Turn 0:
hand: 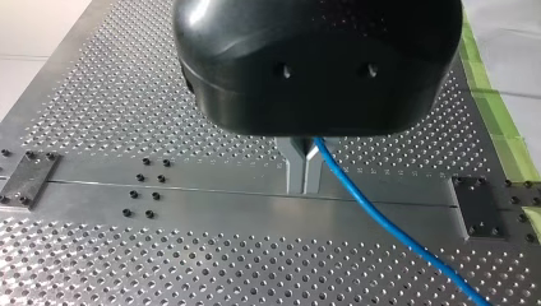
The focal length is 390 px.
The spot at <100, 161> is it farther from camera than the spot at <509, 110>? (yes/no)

No.

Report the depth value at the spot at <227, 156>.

The camera's distance to the spot at <227, 156> comes out to 0.588 m.

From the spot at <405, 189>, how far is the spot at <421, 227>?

Between the spot at <405, 189> and the spot at <421, 227>, the distance is 0.063 m.

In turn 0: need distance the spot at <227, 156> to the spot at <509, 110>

From the spot at <227, 156> to the spot at <509, 110> it is 0.488 m.

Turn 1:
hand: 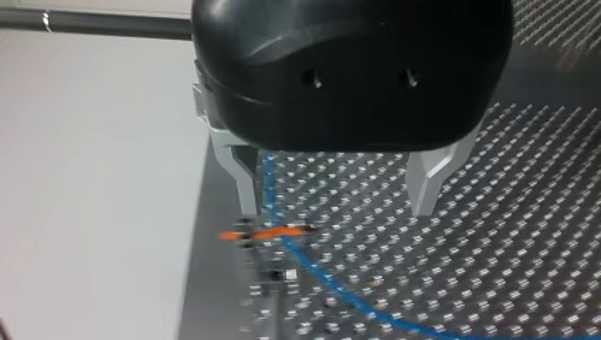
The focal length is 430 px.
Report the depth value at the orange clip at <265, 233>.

The orange clip at <265, 233> lies at roughly 0.183 m from the camera.

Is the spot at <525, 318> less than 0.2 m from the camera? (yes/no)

No.

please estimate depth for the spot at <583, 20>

The spot at <583, 20> appears at a camera distance of 0.650 m.

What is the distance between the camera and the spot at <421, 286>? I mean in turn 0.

The distance between the lens and the spot at <421, 286> is 0.459 m.

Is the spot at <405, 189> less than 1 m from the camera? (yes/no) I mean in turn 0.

Yes.

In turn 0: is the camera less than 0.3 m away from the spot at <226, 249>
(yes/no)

No.

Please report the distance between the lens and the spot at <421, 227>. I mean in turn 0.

The z-distance from the camera to the spot at <421, 227> is 0.512 m.

